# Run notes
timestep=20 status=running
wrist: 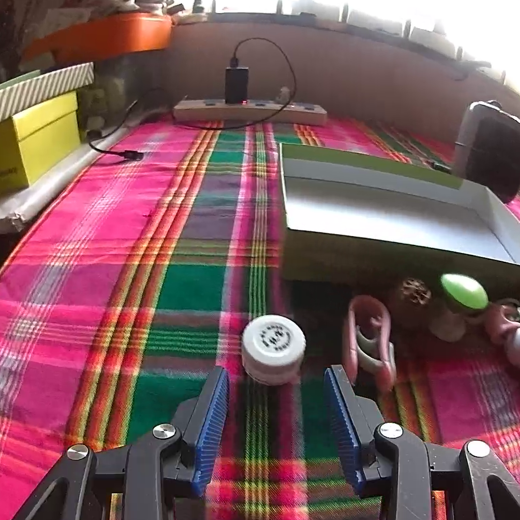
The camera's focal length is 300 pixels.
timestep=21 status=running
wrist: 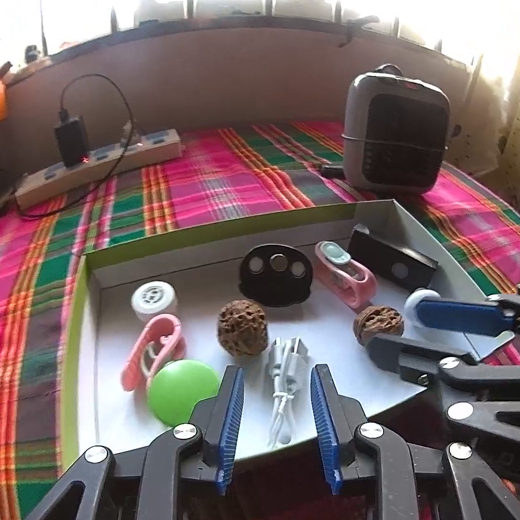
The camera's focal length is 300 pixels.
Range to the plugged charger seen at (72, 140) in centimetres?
29.4 cm

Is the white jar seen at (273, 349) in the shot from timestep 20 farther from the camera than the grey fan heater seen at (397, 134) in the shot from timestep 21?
no

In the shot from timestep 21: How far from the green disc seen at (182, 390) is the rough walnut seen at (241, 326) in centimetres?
4.5 cm

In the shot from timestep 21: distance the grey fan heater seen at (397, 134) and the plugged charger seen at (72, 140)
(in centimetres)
40.4 cm

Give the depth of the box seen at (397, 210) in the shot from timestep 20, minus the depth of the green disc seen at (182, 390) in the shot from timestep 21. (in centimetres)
13.3 cm

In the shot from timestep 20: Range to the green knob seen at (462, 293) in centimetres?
14.3 cm

